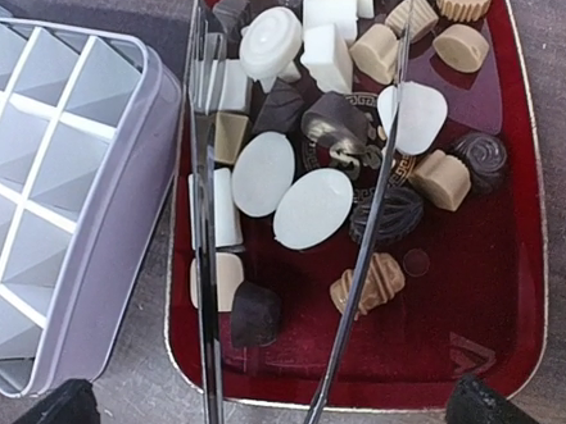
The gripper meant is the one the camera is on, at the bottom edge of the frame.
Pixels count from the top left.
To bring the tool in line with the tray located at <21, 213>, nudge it left.
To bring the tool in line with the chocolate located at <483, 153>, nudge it right.
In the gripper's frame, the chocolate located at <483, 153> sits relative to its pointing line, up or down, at 1.1 inches up.
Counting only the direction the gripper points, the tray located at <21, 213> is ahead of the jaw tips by 3.9 inches.
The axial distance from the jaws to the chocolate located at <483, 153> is 3.9 inches.
